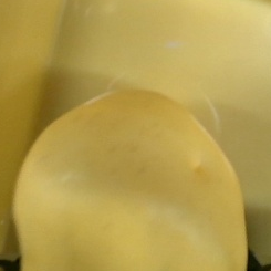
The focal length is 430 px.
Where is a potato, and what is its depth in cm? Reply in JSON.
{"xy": [130, 221], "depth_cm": 9.8}
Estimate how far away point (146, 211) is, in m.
0.099
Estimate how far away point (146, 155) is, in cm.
11.1
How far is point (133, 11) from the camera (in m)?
0.157
